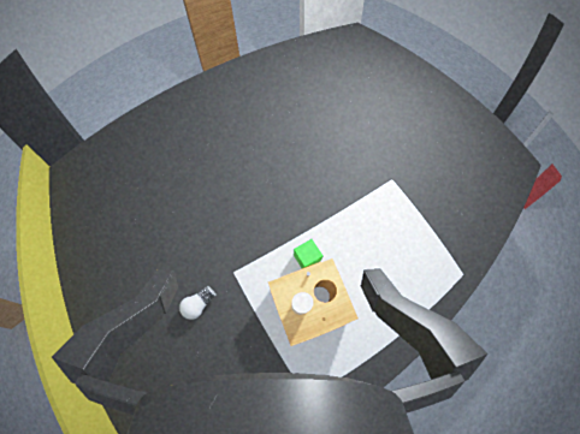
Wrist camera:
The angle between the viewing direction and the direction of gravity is 25 deg.
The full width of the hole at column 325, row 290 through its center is 3.8 cm.
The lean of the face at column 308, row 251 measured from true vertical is 90 deg.
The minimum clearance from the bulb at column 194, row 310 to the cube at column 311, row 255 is 16.5 cm.
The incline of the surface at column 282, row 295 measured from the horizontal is 0 deg.
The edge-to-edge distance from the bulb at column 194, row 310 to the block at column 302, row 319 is 10.0 cm.
